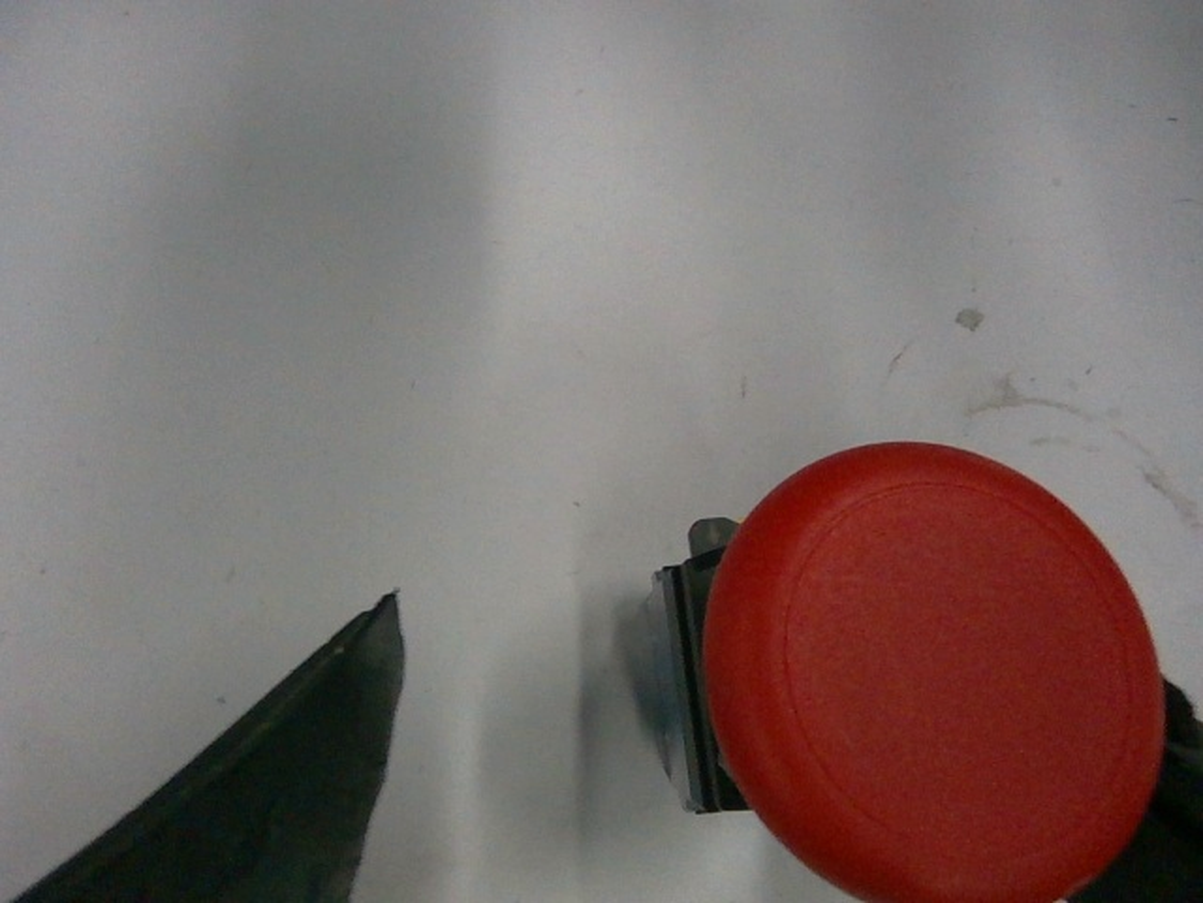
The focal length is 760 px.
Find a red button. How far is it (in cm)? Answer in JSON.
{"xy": [933, 670], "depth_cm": 6.2}
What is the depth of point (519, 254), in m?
0.145
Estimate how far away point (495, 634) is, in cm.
12.3
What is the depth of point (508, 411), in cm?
13.5
